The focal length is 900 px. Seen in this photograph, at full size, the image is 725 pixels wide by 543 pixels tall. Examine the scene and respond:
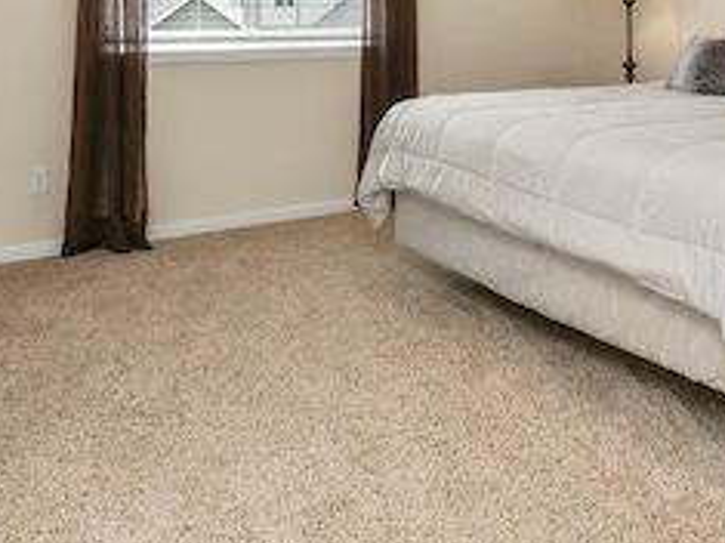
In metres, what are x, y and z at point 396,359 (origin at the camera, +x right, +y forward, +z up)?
(0.13, 2.92, -0.26)

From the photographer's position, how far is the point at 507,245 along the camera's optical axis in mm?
2966

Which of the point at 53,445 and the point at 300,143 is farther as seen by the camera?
the point at 300,143

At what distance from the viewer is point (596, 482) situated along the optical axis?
2.10 metres

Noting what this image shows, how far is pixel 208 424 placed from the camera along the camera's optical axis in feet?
8.40

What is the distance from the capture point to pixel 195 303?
11.8ft

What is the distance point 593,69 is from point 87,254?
10.2ft

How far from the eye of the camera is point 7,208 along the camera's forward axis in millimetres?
4285

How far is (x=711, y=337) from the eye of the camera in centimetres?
217

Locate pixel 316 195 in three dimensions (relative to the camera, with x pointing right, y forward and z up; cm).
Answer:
(-22, 493, 42)

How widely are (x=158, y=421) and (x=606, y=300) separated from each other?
4.12 feet

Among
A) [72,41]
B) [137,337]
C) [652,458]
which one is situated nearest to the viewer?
[652,458]

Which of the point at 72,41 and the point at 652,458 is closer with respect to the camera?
the point at 652,458

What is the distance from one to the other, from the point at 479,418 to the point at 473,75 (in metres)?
3.15

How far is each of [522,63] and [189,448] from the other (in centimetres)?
365

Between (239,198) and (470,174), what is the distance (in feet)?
6.56

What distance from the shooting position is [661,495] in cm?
202

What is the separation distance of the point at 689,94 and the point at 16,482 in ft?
9.74

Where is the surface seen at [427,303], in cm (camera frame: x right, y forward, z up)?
(26, 344, -11)

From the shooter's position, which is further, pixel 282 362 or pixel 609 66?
pixel 609 66

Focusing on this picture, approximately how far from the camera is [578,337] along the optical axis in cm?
302

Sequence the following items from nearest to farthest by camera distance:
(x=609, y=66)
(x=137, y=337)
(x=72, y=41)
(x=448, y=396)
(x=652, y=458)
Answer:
(x=652, y=458) < (x=448, y=396) < (x=137, y=337) < (x=72, y=41) < (x=609, y=66)

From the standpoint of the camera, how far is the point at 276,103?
4713 millimetres
